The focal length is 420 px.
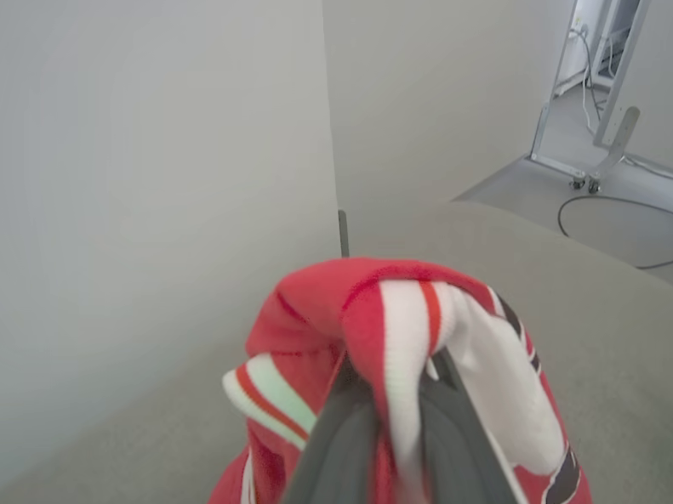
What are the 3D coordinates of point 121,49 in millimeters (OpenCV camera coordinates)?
(-195, -186, 412)

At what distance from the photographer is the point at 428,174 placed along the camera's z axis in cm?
84.1

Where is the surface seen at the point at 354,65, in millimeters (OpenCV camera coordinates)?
(26, -266, 600)

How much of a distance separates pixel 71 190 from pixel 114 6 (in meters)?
0.175

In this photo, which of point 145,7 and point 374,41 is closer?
point 145,7

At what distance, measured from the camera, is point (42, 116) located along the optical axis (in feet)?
1.306

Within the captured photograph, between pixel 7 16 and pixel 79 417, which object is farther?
pixel 79 417

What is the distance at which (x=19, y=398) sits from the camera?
0.496 metres

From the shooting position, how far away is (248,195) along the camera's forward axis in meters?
0.577

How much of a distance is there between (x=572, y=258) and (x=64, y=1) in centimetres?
64.0

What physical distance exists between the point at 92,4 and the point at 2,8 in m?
0.064

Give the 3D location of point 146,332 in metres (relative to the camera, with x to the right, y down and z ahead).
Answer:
(-0.237, 0.103, 0.568)

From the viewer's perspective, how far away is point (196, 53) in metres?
0.456

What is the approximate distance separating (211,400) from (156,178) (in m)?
0.246

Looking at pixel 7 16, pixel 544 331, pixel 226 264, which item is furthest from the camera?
pixel 226 264

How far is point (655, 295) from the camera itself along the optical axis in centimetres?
49.5

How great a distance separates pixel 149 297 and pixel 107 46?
0.924 ft

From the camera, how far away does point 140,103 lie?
0.444 metres

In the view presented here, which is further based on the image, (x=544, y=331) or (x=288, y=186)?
(x=288, y=186)

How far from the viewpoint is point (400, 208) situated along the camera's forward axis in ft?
2.702

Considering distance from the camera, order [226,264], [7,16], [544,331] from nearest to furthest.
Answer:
[7,16] < [544,331] < [226,264]

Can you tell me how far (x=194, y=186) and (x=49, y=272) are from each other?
0.168 m

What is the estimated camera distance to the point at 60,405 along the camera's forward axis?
0.531 meters
